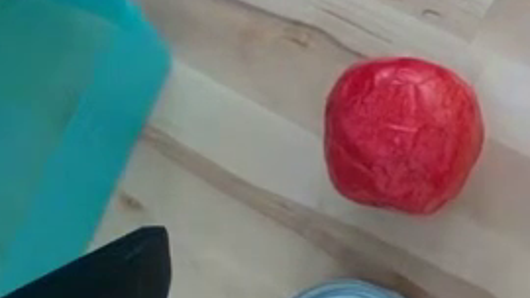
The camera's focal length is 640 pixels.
Q1. Teleop here, how wide is the red food at (401, 134) so I can set the jaws?
A1. ~3.0 inches

Q2. What distance is the red food at (401, 134) from the camera at?
A2. ~11.0 inches

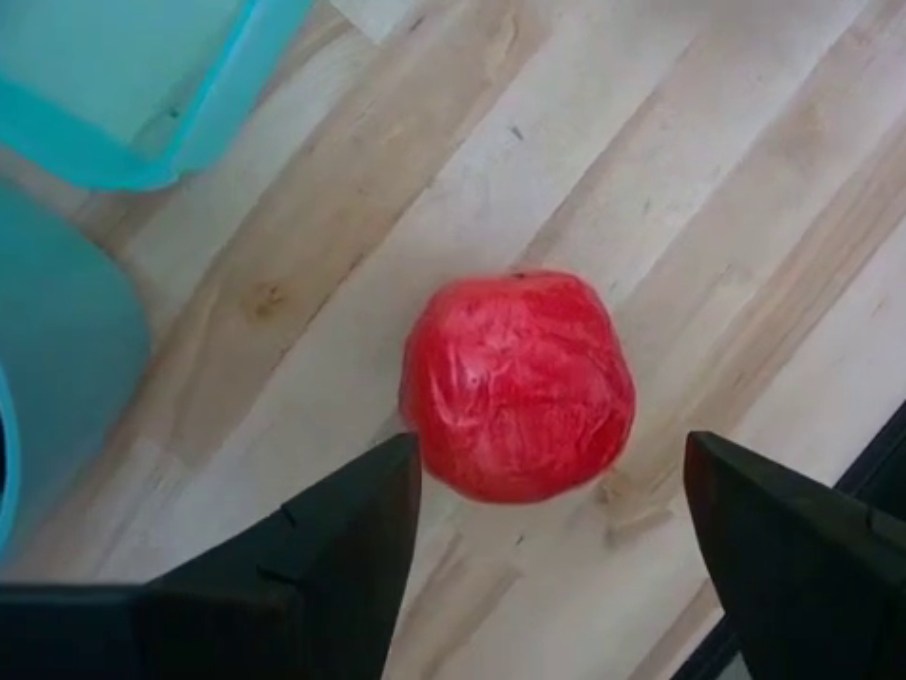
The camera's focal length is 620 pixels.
Q3. Teleop here, how wide is the round red fruit at (517, 386) so I can set the jaws?
A3. ~2.8 inches

Q4. What distance is the round red fruit at (517, 386) from the camera at?
A4. ~6.9 inches

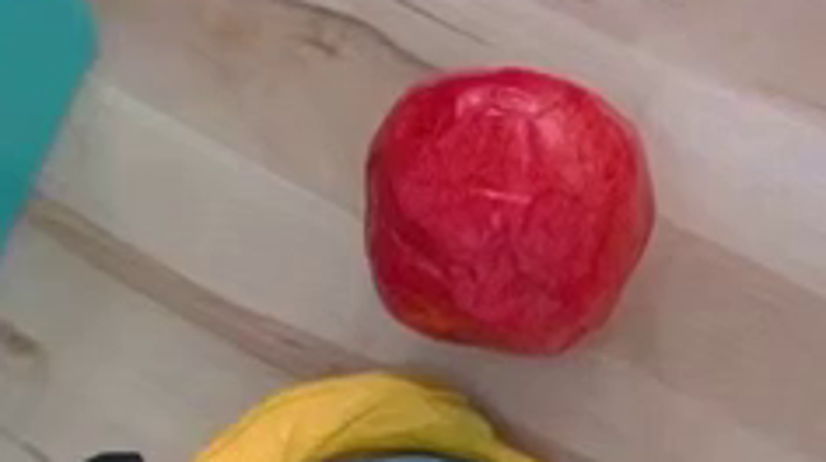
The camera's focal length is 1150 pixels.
Q5. Teleop here, how wide is the red fruit at (509, 211) so I can set the jaws?
A5. ~2.9 inches

Q6. What distance is the red fruit at (509, 211) from the camera at?
A6. ~10.9 inches

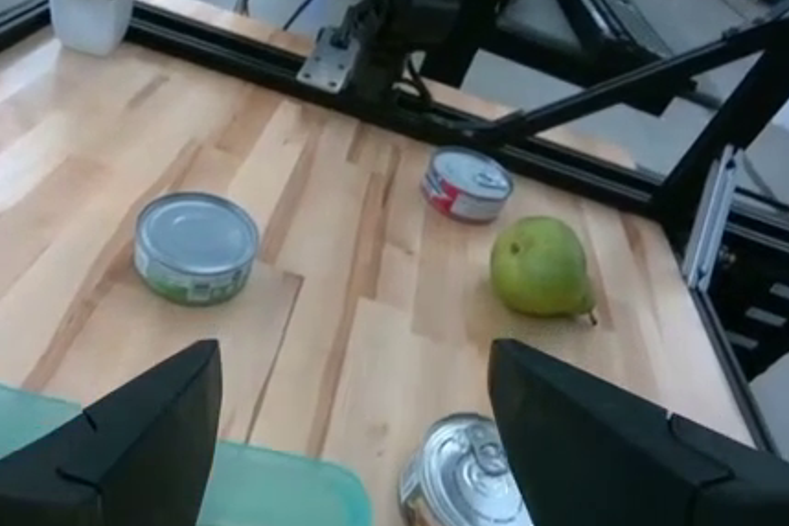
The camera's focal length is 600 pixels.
Q7. Teleop here, how wide is the pear at (539, 267) so I can set the jaws?
A7. ~2.9 inches

Q8. What distance is the pear at (539, 267) from the camera at?
A8. ~18.0 inches

